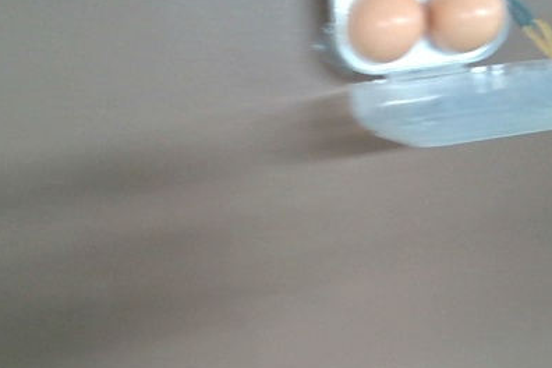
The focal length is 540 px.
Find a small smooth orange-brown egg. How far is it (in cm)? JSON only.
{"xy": [386, 17], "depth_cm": 28.2}
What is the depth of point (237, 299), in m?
0.376
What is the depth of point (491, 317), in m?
0.415
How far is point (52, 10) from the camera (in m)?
0.301
